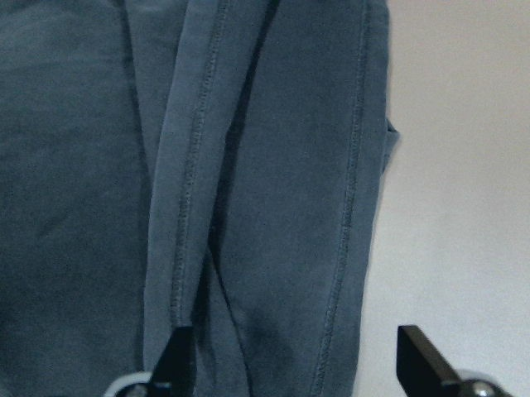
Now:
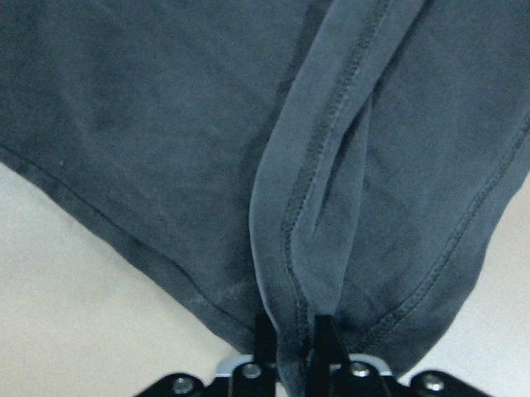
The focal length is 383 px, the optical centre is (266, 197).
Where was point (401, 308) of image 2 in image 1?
out of view
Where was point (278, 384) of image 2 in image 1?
out of view
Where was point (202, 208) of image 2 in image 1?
out of view
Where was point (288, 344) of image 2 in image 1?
out of view
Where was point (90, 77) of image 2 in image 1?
out of view
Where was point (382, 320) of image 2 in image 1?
out of view
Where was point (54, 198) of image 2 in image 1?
out of view
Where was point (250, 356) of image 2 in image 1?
on the gripper
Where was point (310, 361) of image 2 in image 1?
out of view
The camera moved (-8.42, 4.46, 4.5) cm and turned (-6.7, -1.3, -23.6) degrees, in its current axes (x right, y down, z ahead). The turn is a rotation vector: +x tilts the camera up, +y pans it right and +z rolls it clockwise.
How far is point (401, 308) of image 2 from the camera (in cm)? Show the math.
In image 1: out of view, so can't triangulate
Depth ≈ 15.6 cm
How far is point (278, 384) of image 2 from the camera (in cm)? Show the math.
In image 1: out of view, so can't triangulate
Depth ≈ 14.5 cm
